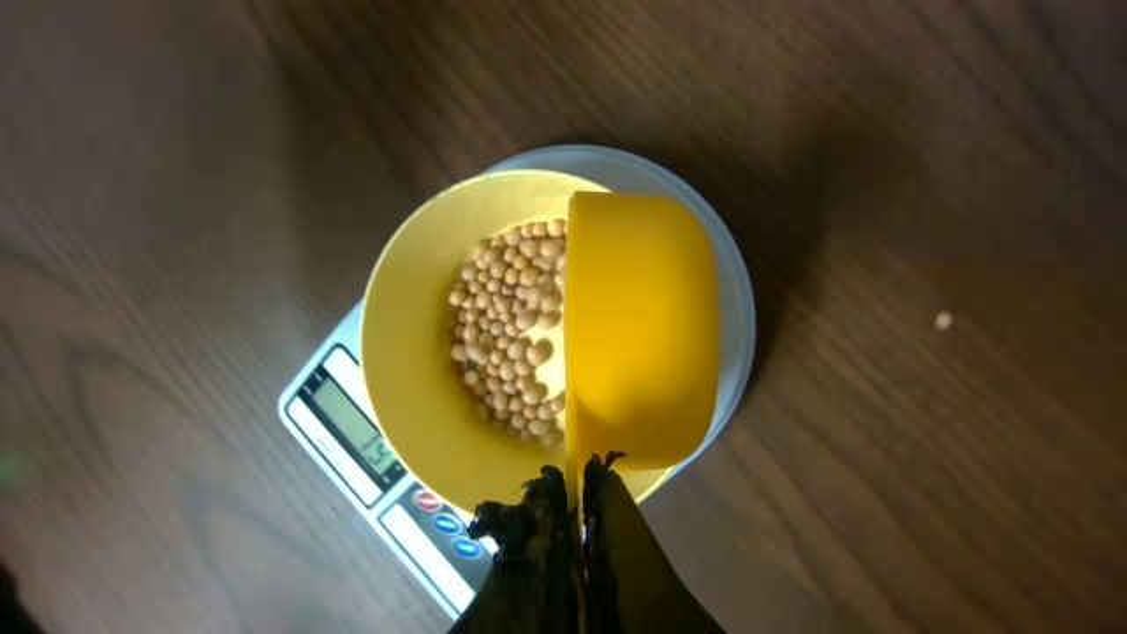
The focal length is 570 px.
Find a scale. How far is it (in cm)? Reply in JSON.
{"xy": [416, 522], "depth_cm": 27.6}
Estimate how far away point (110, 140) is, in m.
0.313
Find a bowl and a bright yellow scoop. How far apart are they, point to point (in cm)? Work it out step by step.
Bowl: at (471, 464), depth ≈ 21.3 cm
Bright yellow scoop: at (643, 296), depth ≈ 11.5 cm
Offset in the image plane ≈ 7.7 cm
Depth offset = 21.3 − 11.5 = 9.8 cm
Distance = √(offset in the image plane² + depth offset²) = √(7.7² + 9.8²) = 12.5 cm
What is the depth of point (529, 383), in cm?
22.7
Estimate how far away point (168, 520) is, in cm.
33.2
